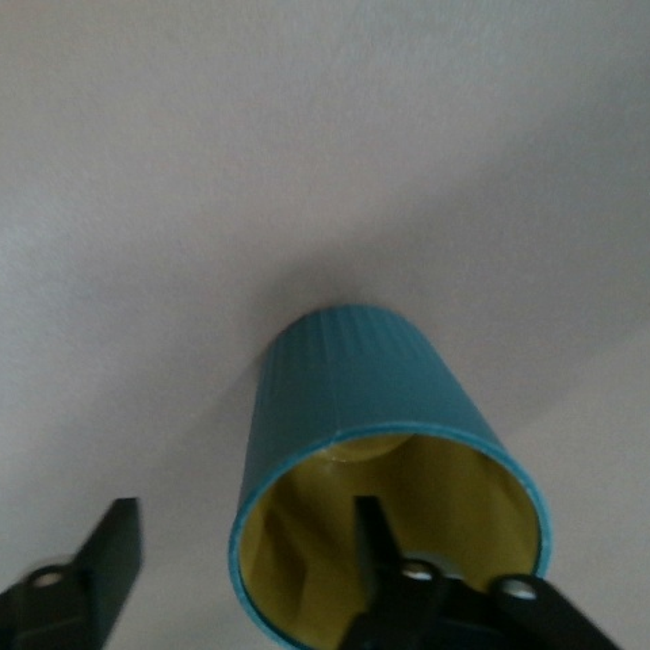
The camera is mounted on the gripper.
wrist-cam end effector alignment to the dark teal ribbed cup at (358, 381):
Right by 32 mm, up by 47 mm.
